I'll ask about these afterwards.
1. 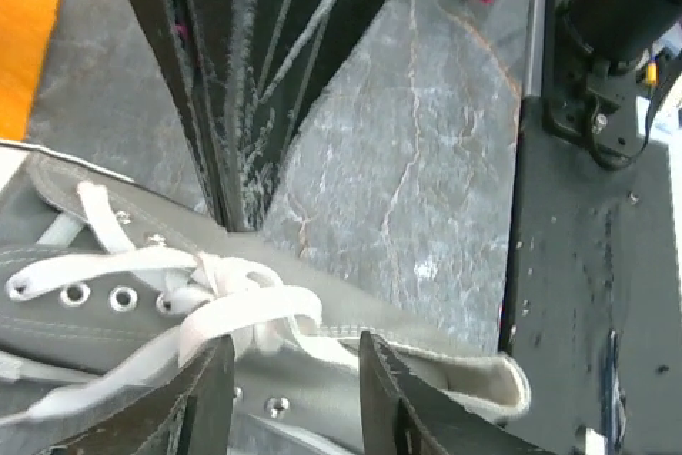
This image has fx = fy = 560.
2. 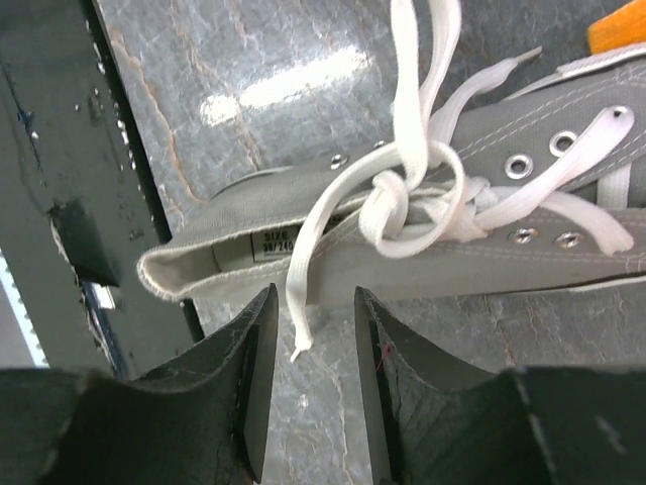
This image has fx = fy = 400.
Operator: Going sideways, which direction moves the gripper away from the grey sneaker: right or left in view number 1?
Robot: right
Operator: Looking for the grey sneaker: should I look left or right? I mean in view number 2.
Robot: right
